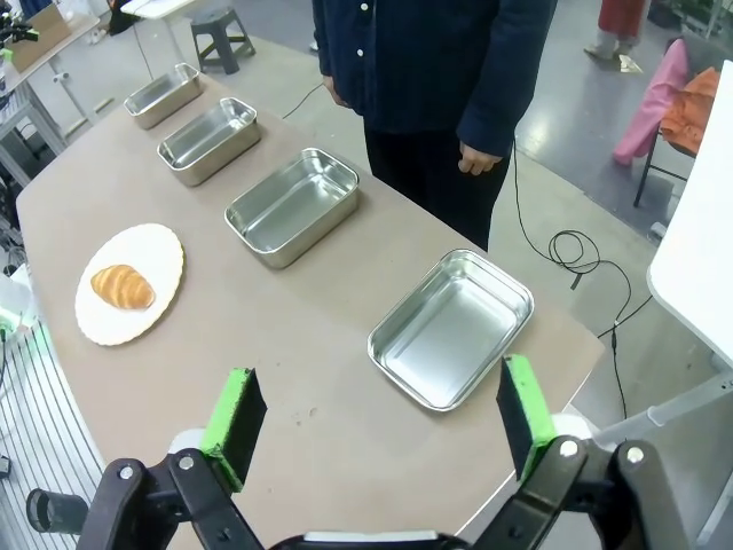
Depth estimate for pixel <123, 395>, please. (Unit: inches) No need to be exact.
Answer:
20 inches
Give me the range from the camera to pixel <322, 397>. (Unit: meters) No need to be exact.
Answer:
0.48 meters
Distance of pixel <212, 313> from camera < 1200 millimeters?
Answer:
Yes
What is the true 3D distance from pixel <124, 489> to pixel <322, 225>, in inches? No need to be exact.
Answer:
20 inches
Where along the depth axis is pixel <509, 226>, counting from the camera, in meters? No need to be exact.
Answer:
1.63 meters
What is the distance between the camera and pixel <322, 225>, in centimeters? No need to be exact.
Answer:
57 centimeters
